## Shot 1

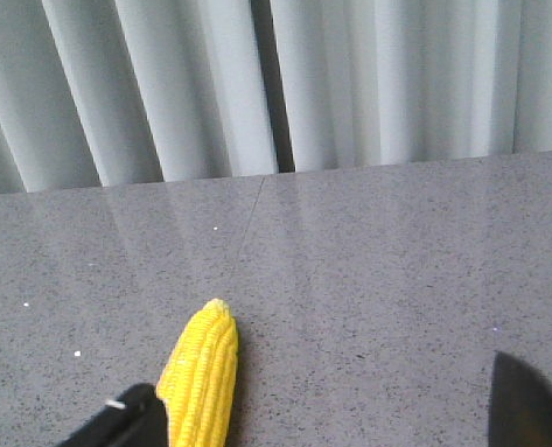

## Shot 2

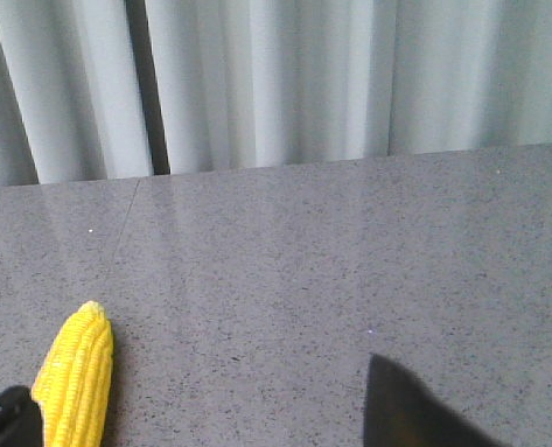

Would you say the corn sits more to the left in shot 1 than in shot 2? No
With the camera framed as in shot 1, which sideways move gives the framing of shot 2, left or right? Right
